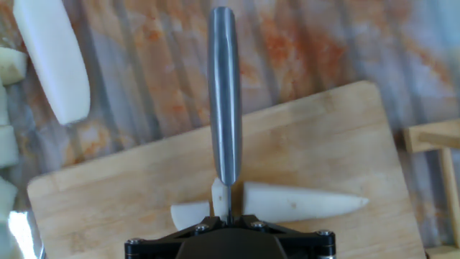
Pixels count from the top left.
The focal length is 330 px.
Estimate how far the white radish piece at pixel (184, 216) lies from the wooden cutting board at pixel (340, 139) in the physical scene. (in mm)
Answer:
152
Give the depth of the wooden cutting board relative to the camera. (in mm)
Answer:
289
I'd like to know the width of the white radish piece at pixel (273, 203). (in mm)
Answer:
26
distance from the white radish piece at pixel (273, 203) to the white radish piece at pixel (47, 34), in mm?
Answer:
248
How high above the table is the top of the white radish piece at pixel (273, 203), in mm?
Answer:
42
